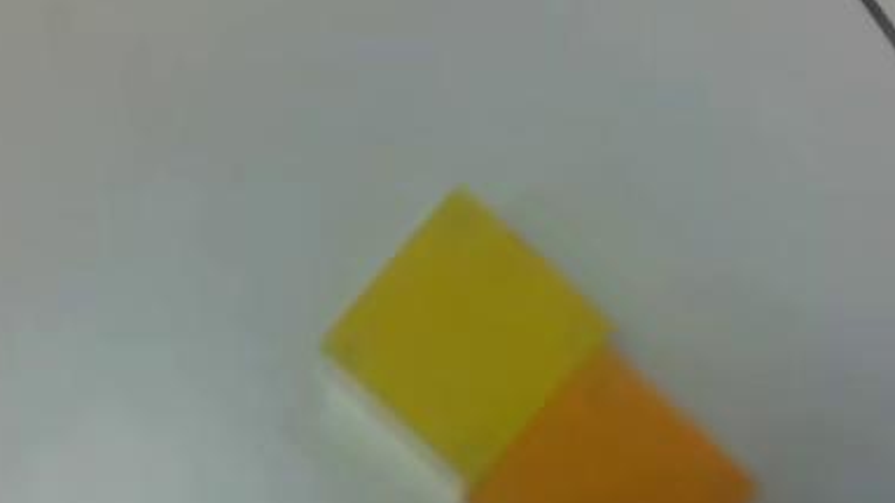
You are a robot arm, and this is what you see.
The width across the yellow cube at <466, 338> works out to 40 mm.
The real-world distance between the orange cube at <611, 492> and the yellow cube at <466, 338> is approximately 43 mm.
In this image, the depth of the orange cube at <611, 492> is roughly 283 mm.
